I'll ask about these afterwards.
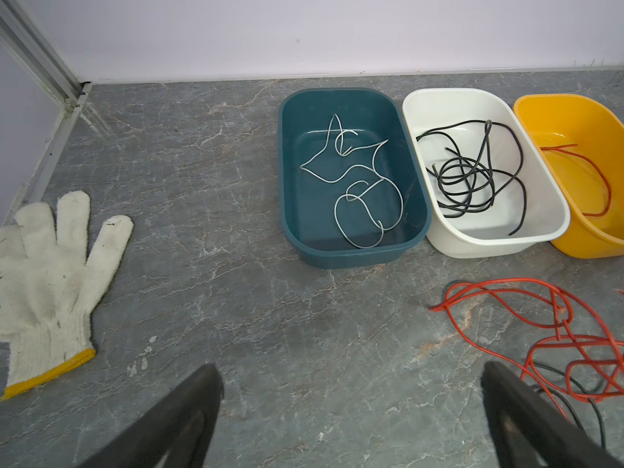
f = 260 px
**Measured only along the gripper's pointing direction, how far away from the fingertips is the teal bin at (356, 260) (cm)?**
17.4 cm

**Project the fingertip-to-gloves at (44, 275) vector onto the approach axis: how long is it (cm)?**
17.6 cm

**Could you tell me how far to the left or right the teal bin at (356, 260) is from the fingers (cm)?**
right by 1.4 cm

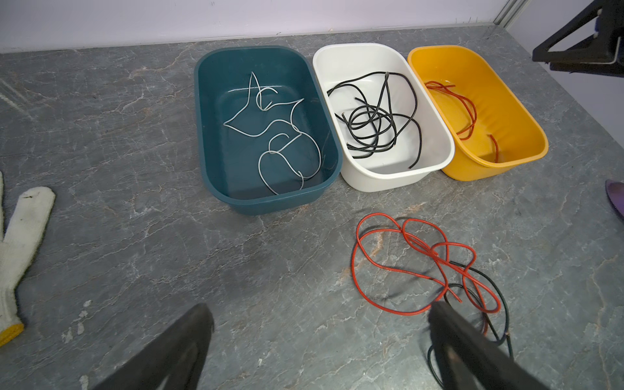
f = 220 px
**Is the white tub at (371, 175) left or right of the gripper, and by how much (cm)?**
right by 7.0 cm

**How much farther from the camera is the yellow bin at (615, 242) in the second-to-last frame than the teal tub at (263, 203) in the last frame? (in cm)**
5.6 cm

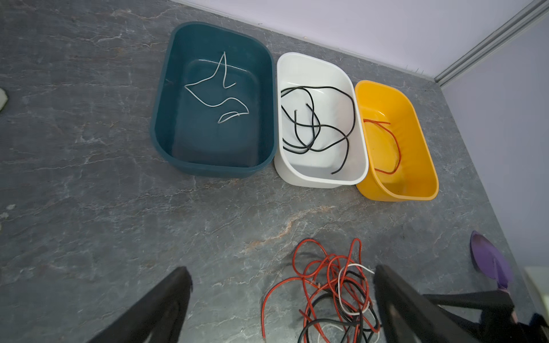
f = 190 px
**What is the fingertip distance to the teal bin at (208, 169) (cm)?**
17.6 cm

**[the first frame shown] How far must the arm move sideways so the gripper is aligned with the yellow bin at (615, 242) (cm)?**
right by 29.9 cm

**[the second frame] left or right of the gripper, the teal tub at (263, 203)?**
left

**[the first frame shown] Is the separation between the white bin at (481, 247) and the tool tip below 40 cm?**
yep

